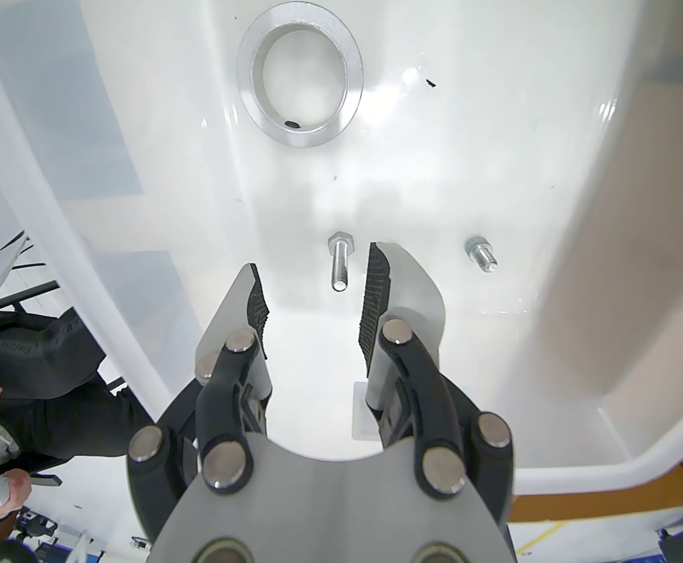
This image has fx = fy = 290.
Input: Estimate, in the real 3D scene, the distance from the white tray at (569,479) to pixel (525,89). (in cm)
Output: 16.6
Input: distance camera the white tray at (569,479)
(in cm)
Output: 11.7
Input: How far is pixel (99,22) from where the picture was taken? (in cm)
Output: 10.8
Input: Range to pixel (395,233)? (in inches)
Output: 6.3
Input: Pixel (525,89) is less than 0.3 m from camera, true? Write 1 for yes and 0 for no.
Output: 1
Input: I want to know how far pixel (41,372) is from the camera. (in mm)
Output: 589
